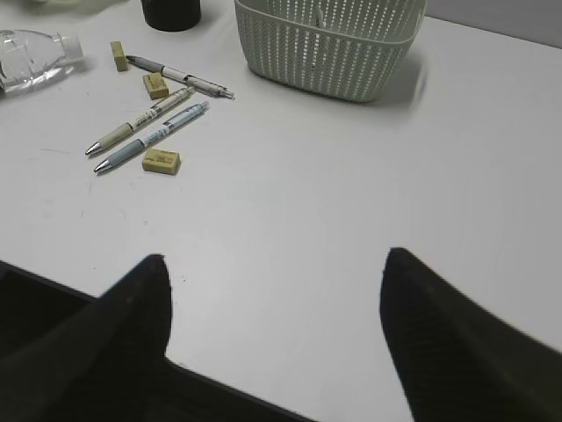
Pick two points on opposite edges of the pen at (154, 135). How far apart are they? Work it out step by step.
Actual size ~ 14.4 cm
Edges: (96, 172), (208, 102)
Size in pixels = sqrt((208 - 96)**2 + (172 - 102)**2) = 132 px
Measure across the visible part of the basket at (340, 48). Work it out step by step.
Actual size ~ 18.6 cm
Edges: (243, 50), (407, 50)
Size in pixels = 407 - 243 = 164 px
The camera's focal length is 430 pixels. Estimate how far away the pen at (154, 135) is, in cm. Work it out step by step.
Distance from the camera = focal length * actual size / size in pixels = 430 * 14.4 / 132 = 46.9 cm
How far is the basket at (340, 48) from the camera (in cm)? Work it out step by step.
Distance from the camera = focal length * actual size / size in pixels = 430 * 18.6 / 164 = 48.8 cm
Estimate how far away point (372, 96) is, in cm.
50.5
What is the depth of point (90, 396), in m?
0.072
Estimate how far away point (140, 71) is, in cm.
52.5
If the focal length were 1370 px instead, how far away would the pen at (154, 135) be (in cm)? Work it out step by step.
Distance from the camera = focal length * actual size / size in pixels = 1370 * 14.4 / 132 = 149.5 cm
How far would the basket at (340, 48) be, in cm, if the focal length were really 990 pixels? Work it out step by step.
Distance from the camera = focal length * actual size / size in pixels = 990 * 18.6 / 164 = 112.3 cm
